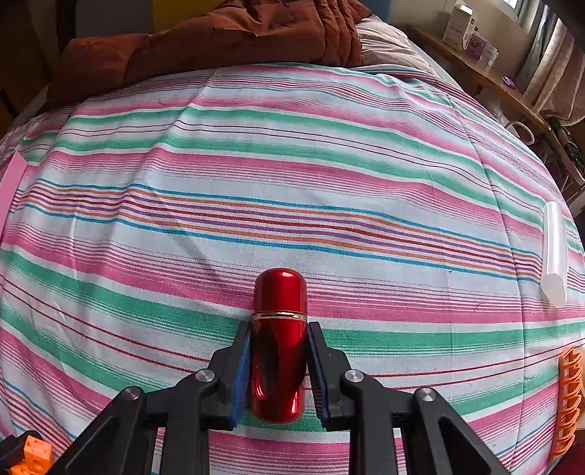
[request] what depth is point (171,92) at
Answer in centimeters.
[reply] 22.2 cm
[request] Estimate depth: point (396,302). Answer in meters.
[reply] 0.135 m
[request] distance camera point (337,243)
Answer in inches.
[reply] 5.9 in
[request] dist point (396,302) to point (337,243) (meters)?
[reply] 0.052 m
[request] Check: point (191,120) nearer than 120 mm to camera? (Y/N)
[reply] N
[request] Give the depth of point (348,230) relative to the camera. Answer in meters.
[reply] 0.153 m
